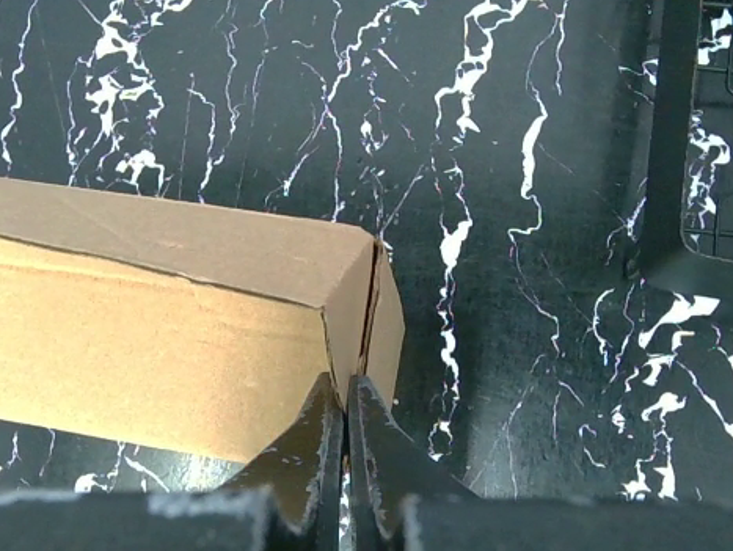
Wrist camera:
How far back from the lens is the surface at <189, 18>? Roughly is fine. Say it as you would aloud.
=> Three hundred eighty-four millimetres.
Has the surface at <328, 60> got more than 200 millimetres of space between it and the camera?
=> Yes.
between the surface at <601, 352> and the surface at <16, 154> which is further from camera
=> The surface at <16, 154>.
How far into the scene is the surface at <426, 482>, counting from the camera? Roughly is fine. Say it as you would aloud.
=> Eighty-three millimetres.
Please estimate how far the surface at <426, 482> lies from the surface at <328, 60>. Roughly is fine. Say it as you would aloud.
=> Three hundred twenty-seven millimetres.
